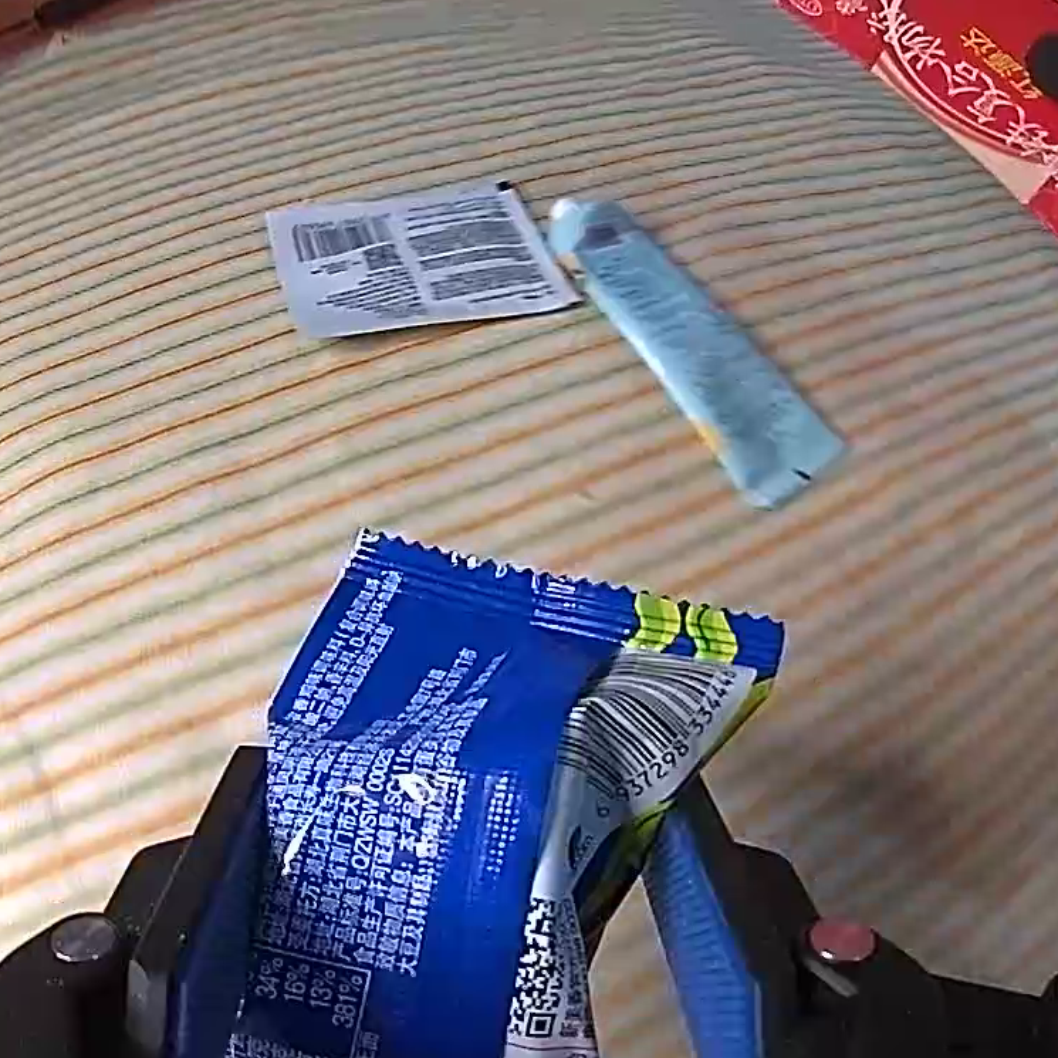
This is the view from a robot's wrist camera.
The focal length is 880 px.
Q: Were the photo reflected across its vertical midline, where would the striped cloth at 26,507 end up, right or left?
A: right
Q: If a function returns true when its first argument is farther from the camera, does `check(the blue wrapper, the grey sachet at 416,259)` return true?
A: no
Q: If a horizontal line sweeps up the photo from its bottom edge, which would it touch first, the grey sachet at 416,259 or the blue wrapper?
A: the blue wrapper
Q: If the items were listed from top to bottom as they appear in the image, would the grey sachet at 416,259 come after the blue wrapper?
A: no
